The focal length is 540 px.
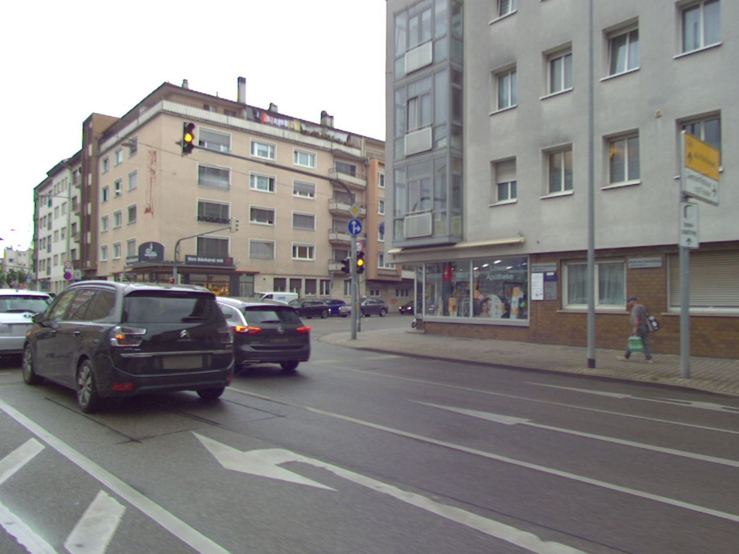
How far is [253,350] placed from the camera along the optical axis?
9.21 metres

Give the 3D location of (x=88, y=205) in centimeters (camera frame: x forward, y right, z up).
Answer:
(5539, -2882, 713)

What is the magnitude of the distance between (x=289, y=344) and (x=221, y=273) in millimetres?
35983

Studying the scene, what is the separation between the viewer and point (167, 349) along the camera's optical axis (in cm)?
644

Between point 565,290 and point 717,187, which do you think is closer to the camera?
point 717,187

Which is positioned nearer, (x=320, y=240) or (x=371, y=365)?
(x=371, y=365)

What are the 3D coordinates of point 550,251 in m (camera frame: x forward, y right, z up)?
(16.16, 5.42, 0.74)

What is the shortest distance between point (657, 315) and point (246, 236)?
122 ft

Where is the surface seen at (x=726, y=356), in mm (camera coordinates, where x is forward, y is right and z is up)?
(12659, 8406, -1830)

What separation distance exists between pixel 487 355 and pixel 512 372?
224 cm

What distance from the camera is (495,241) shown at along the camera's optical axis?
17.1m

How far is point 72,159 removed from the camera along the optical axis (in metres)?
59.3

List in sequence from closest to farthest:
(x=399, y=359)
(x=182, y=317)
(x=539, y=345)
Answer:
1. (x=182, y=317)
2. (x=399, y=359)
3. (x=539, y=345)

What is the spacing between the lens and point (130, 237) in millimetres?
45711

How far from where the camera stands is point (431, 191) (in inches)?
739

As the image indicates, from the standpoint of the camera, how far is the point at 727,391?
9.35 meters

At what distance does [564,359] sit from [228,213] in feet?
119

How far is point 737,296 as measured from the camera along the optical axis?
501 inches

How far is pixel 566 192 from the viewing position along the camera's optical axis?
1561 centimetres

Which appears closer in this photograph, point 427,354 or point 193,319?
point 193,319

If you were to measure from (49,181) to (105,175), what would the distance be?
2420 centimetres

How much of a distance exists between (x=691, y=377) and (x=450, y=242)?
9365mm

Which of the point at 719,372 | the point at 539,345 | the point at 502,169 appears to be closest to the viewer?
the point at 719,372
